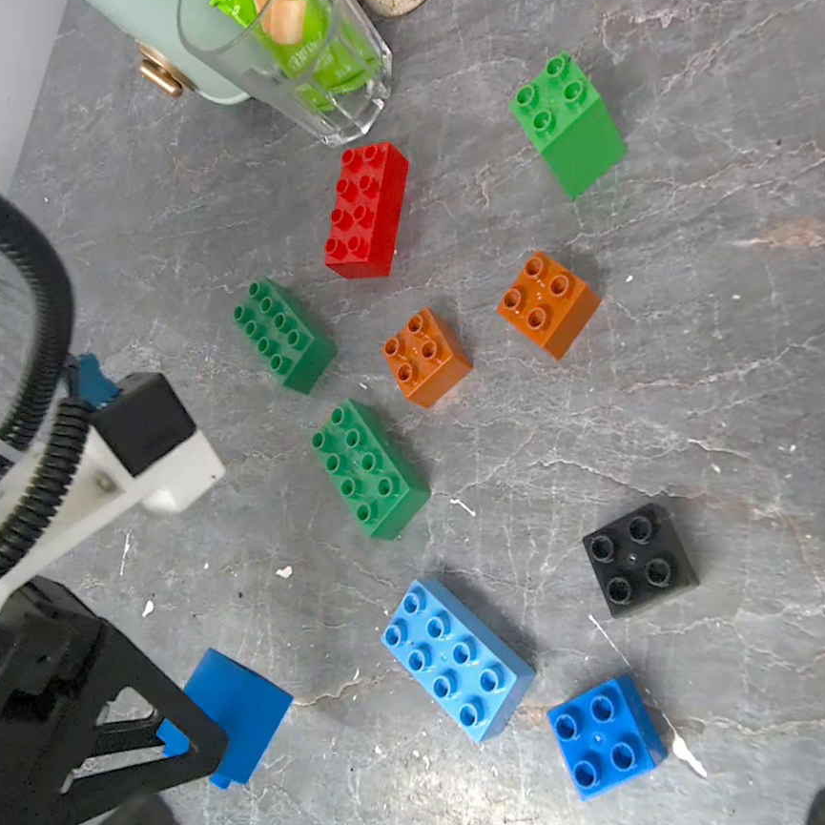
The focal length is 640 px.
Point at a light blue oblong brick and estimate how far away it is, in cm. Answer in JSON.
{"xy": [459, 656], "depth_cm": 27.0}
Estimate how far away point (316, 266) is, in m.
0.38
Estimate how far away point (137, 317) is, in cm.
46.3
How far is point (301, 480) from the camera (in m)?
0.36
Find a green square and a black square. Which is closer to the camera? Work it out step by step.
Green square: at (567, 125), depth ≈ 26.9 cm
Black square: at (640, 557), depth ≈ 24.2 cm
Depths: 24.2 < 26.9
Answer: black square
